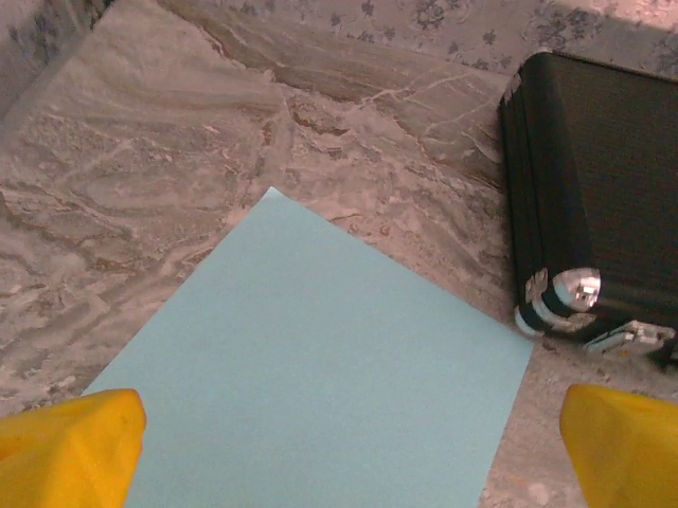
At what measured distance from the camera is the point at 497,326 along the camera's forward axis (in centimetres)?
25.8

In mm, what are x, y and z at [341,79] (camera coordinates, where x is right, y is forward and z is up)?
(-2, 348, 147)

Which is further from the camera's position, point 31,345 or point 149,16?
point 149,16

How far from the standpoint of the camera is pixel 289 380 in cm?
22.5

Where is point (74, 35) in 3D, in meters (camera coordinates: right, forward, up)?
(-0.255, 0.388, 0.207)

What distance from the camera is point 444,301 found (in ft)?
0.858

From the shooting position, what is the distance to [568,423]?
0.299 ft

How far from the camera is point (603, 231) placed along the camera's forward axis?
217mm

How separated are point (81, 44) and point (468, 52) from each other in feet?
1.098

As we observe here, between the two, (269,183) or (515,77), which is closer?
(269,183)

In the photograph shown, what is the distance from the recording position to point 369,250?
0.272 m

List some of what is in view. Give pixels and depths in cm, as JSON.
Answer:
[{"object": "marbled table", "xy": [137, 159], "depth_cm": 28.1}, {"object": "black case", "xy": [604, 191], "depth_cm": 23.1}]

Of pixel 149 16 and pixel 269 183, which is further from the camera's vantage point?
pixel 149 16

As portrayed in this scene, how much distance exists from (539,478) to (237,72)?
348 millimetres

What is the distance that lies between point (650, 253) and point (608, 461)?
7.05 inches

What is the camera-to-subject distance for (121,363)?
217 mm

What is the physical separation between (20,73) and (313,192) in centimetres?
27.4

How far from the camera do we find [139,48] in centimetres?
33.4
